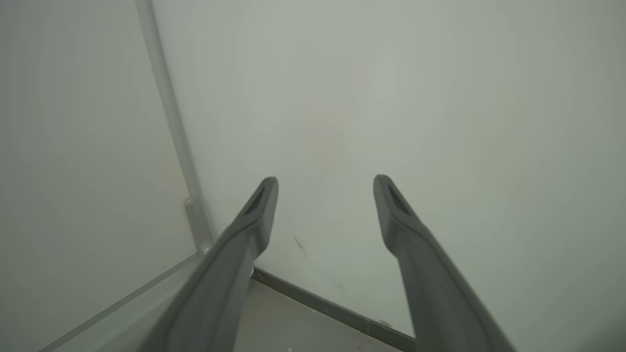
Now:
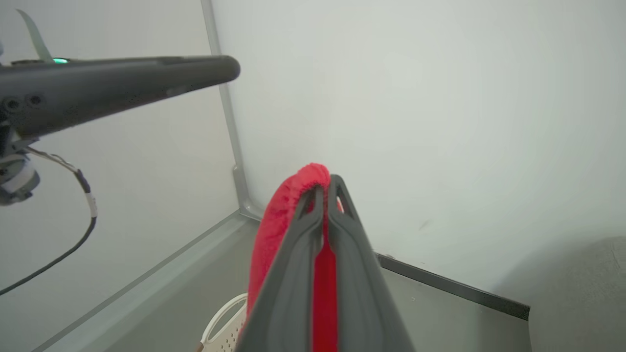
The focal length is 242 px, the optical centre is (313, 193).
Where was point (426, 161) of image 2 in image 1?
[399, 151]
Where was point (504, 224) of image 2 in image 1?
[519, 238]
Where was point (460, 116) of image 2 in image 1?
[442, 80]
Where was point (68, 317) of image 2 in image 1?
out of view
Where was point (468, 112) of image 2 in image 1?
[452, 73]
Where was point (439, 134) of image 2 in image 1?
[414, 109]
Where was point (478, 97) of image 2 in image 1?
[464, 49]
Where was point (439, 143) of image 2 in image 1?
[415, 123]
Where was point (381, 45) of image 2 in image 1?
out of view
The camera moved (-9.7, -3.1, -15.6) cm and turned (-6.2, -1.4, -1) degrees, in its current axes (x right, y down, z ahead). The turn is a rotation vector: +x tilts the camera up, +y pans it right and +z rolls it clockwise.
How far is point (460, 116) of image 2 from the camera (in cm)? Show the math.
In image 1: (442, 80)
Lens distortion: small
Corrected for the turn = (442, 80) rotated by (6.2, 1.4, 1) degrees = (460, 47)
Disparity in y = 47 - 116 = -69 px
Pixels from centre = 47 - 193 = -146 px
Depth = (focal length * move down - pixels from centre * move ahead) / disparity = (242 * (-3.1) - (-146) * (-15.6)) / (-69) = (-750.2 - 2277.6) / (-69) = -3027.8 / (-69) = 43.9 cm
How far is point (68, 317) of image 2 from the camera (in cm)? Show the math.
In image 1: out of view, so can't triangulate
Depth ≈ 49.4 cm
